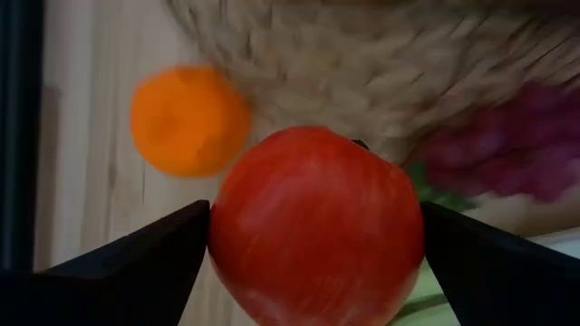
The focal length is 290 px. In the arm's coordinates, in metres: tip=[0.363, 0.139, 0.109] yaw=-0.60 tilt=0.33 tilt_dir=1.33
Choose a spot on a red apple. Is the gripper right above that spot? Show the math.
Red apple: pixel (316, 225)
Going straight down, the gripper lands at: (318, 216)
Gap right in the picture ≈ 0.001 m
Gap up in the picture ≈ 0.004 m
Picture right, in the arm's axes = (cos(yaw), sin(yaw)) = (cos(-0.60), sin(-0.60)) = (0.825, -0.565)
Picture up, in the arm's axes = (-sin(yaw), cos(yaw)) = (0.565, 0.825)
Move = gap right × picture right + gap up × picture up = 0.001 × (0.825, -0.565) + 0.004 × (0.565, 0.825) = (0.003, 0.003) m
Target = tip + move = (0.363, 0.139) + (0.003, 0.003) = (0.366, 0.142) m
Distance to move = √(0.003² + 0.003²) = 0.004 m
Lined up (within 0.02 m)? 0.004 < 0.02, so yes
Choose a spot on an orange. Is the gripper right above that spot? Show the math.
Orange: pixel (188, 121)
Going straight down, the gripper lands at: (318, 216)
Gap right in the picture ≈ -0.073 m
Gap up in the picture ≈ 0.042 m
Picture right, in the arm's axes = (cos(yaw), sin(yaw)) = (cos(-0.60), sin(-0.60)) = (0.825, -0.565)
Picture up, in the arm's axes = (-sin(yaw), cos(yaw)) = (0.565, 0.825)
Move = gap right × picture right + gap up × picture up = -0.073 × (0.825, -0.565) + 0.042 × (0.565, 0.825) = (-0.036, 0.076) m
Target = tip + move = (0.363, 0.139) + (-0.036, 0.076) = (0.327, 0.215) m
Distance to move = √((-0.036)² + 0.076²) = 0.084 m
Lined up (within 0.02 m)? 0.084 ≥ 0.02, so no
